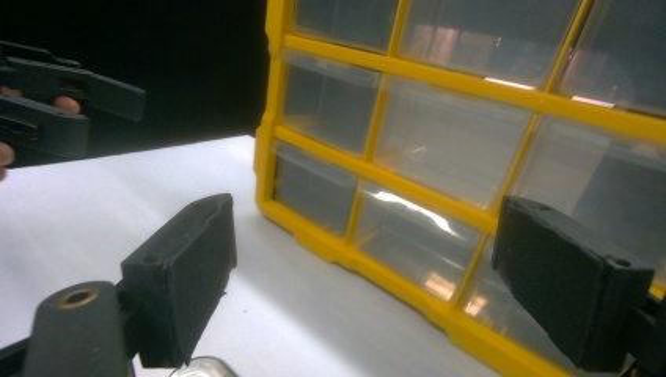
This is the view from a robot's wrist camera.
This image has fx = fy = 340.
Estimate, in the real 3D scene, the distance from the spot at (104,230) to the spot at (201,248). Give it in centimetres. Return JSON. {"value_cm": 34.7}
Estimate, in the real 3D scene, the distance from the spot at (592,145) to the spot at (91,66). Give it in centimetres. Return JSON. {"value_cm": 56.2}
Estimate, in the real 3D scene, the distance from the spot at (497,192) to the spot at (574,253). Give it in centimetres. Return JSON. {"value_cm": 20.3}
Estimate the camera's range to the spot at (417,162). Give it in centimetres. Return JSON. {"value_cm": 29.6}
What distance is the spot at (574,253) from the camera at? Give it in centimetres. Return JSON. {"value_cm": 7.0}
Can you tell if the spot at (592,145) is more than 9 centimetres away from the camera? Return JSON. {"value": true}
